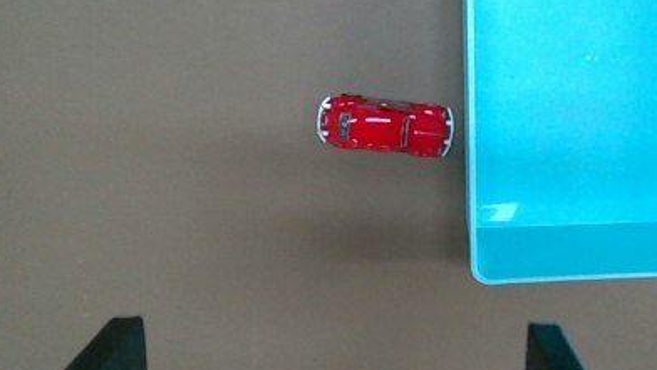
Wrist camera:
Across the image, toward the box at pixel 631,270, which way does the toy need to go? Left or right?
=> Right.
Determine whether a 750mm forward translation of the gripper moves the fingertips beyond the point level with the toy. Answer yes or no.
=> Yes.
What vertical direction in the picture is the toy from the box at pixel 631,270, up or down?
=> Up.
